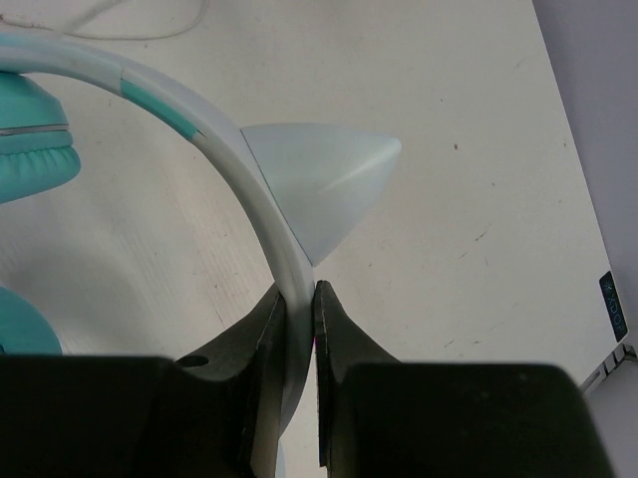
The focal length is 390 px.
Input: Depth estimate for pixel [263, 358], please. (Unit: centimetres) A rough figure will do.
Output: 8 cm
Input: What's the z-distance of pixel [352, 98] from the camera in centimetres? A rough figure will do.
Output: 40 cm
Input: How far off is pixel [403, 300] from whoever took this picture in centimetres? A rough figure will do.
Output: 42 cm
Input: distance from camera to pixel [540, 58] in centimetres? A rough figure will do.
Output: 52 cm
